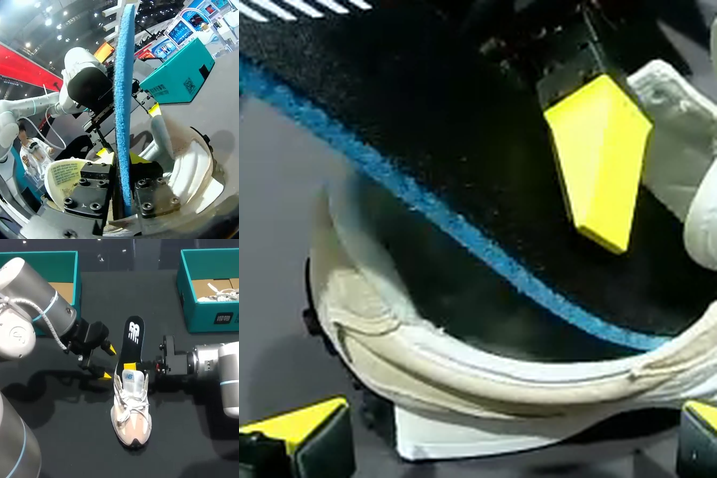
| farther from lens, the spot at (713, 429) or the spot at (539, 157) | spot at (539, 157) |
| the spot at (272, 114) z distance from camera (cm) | 33.6 |
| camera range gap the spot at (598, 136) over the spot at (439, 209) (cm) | 2.6 |
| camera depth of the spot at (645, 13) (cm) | 41.2 |
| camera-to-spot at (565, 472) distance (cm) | 17.0 |
